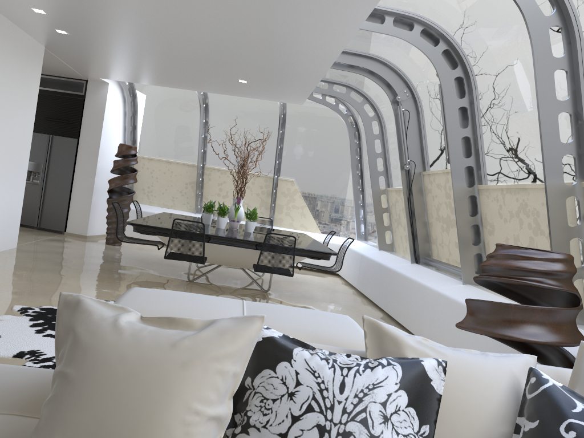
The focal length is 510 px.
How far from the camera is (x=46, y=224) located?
9.47 m

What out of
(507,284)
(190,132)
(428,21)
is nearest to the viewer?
(507,284)

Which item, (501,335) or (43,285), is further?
(43,285)

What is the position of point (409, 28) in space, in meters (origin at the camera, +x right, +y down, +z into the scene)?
(1.17, -1.89, 5.02)

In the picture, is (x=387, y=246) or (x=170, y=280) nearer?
(x=170, y=280)

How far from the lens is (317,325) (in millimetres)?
1843

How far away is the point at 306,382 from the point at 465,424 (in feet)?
1.51

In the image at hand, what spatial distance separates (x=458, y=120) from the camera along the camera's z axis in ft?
16.5

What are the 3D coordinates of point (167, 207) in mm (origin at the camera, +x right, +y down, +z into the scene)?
(-2635, -235, 10694)

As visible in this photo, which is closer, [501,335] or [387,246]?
[501,335]

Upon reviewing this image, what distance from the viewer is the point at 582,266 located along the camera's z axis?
3.61 metres

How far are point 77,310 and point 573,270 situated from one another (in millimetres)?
2482

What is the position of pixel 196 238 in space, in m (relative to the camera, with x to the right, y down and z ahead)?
(-1.11, 0.23, 5.86)

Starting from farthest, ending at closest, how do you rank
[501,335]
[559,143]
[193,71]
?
[193,71] → [559,143] → [501,335]

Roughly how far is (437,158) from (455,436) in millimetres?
5129

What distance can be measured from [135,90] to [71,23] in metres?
4.29

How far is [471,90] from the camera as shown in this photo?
5.00 m

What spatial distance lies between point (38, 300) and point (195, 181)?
5916 millimetres

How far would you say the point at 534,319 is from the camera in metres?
2.64

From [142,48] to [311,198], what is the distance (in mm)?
4704

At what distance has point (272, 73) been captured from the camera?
21.9ft

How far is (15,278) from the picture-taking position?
5446 millimetres

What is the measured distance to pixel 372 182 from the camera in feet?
26.6
